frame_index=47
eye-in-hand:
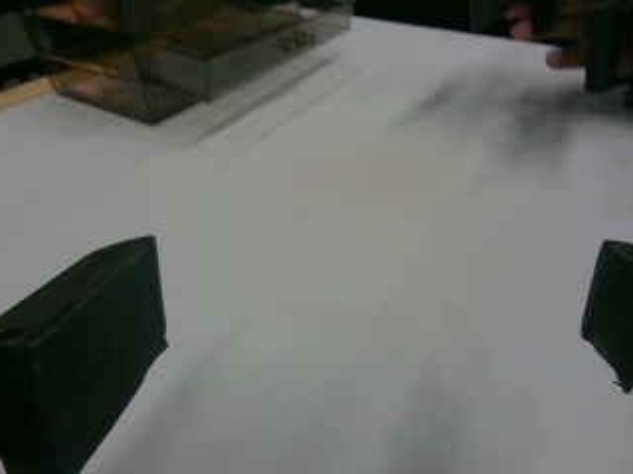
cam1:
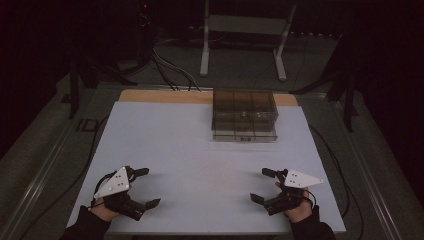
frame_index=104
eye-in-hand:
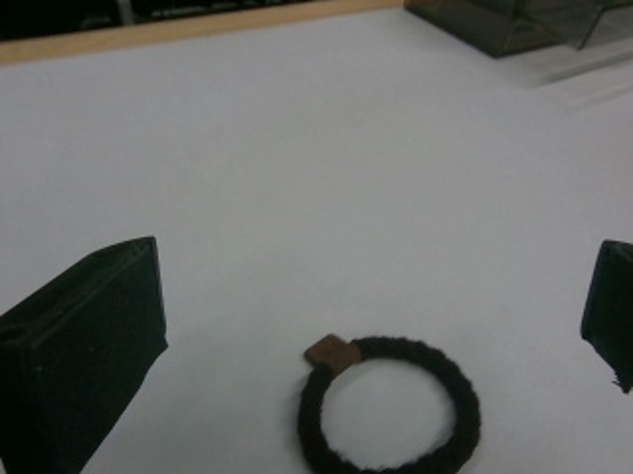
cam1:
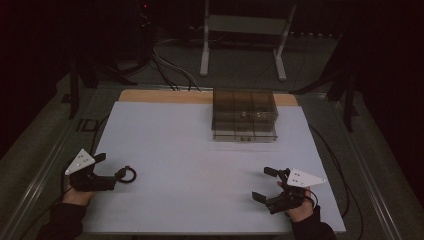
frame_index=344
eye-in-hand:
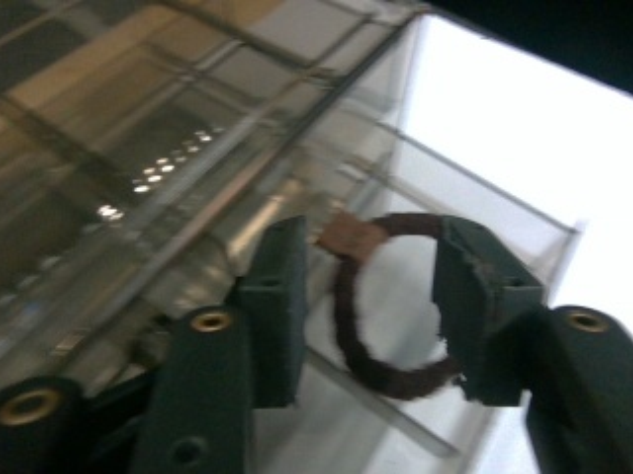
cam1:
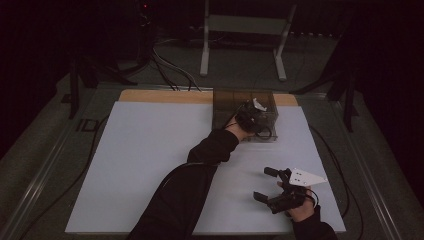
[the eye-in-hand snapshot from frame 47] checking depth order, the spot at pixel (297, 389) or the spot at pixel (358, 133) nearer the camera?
spot at pixel (297, 389)
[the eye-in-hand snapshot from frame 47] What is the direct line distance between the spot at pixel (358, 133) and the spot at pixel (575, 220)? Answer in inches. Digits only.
6.9
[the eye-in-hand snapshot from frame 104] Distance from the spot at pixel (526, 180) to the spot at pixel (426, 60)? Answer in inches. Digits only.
6.5
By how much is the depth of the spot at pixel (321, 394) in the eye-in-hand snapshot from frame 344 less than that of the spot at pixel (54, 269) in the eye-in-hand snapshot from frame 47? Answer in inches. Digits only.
3.1
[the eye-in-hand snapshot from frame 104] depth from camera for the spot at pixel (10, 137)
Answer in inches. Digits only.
10.1
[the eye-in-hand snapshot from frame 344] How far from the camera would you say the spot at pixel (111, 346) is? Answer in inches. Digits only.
2.7
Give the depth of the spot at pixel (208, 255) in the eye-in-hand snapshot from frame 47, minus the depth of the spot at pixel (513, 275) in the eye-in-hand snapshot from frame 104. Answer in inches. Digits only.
1.8
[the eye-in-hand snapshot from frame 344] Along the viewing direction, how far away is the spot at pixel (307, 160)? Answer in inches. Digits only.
4.2
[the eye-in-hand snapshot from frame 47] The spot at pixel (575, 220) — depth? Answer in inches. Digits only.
10.5
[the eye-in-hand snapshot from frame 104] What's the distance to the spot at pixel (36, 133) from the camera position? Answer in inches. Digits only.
10.3
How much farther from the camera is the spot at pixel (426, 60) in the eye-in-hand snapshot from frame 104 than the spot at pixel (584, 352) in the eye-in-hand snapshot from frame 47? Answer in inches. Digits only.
6.7
